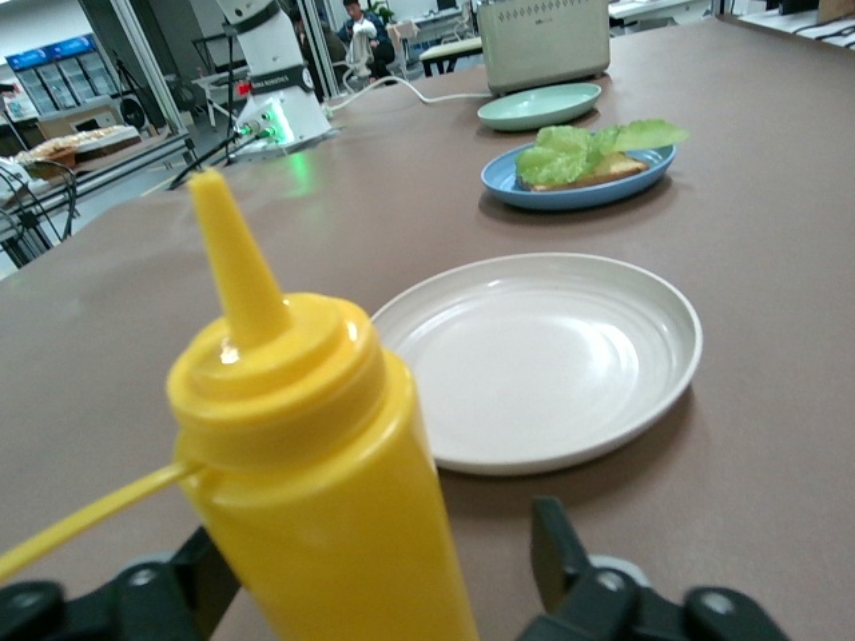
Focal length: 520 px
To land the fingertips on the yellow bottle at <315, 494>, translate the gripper 0.7 cm left, 4.3 cm up and 8.1 cm back.
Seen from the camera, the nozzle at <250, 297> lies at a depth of 8.2 cm.
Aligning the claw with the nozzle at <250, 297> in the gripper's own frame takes 1.9 cm left and 7.3 cm up.
